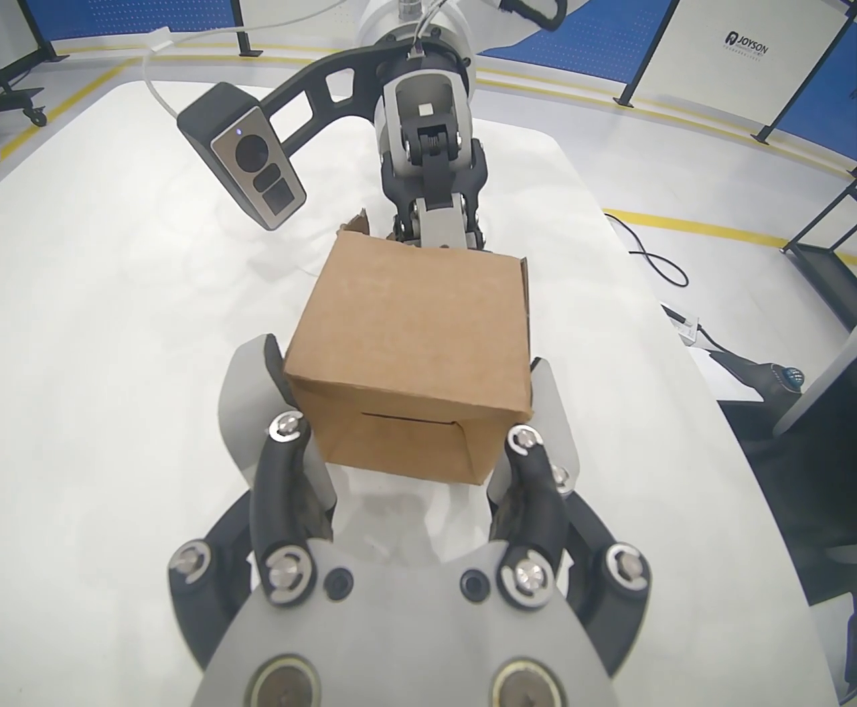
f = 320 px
| breadth of the carton @ [414, 320] | 0.080 m |
| the carton @ [414, 320] depth value | 0.113 m |
